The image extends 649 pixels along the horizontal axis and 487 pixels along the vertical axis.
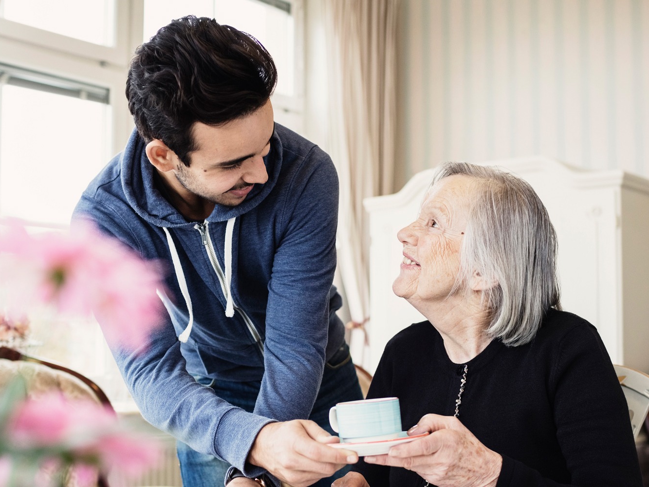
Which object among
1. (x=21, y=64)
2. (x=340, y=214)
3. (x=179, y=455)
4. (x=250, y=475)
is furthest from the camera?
(x=340, y=214)

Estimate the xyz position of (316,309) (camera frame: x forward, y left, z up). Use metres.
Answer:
(1.43, 0.02, -0.13)

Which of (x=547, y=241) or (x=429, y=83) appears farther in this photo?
(x=429, y=83)

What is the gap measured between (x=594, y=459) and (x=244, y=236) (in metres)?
0.76

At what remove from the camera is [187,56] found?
1.17 metres

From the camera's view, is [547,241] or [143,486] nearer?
[547,241]

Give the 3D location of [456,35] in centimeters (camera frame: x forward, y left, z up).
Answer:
(446, -80, 126)

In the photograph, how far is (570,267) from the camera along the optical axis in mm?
3169

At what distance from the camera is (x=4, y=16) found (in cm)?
290

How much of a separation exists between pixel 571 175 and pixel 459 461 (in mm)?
2285

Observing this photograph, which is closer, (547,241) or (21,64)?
(547,241)

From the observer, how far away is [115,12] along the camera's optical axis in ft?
11.0

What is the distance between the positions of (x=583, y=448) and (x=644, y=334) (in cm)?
238

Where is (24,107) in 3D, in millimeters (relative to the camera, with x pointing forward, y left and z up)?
(3016, 1279, 581)

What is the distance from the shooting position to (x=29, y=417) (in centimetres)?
32

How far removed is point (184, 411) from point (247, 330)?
349mm

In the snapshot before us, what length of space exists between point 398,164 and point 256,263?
128 inches

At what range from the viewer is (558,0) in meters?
4.08

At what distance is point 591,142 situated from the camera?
12.8ft

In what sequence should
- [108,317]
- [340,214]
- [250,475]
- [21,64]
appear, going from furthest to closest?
[340,214] → [21,64] → [250,475] → [108,317]

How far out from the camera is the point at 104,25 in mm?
3347

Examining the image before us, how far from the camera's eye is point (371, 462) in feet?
3.54

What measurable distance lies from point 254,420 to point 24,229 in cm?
93
